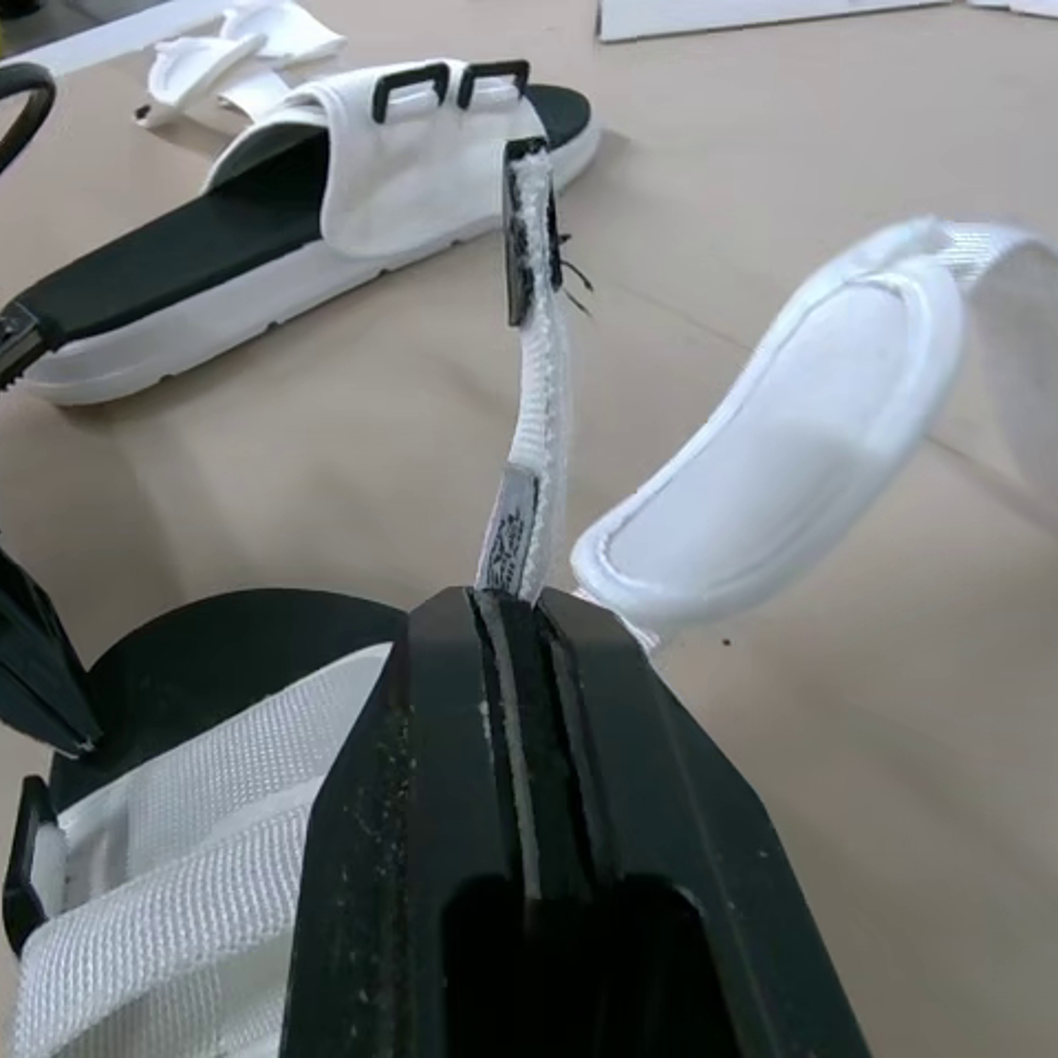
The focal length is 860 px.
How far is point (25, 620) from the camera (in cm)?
18.3
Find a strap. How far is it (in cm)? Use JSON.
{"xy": [417, 131], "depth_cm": 30.4}
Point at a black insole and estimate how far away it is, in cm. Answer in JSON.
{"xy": [256, 219], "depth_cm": 31.4}
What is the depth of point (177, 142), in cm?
47.1
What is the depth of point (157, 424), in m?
0.29
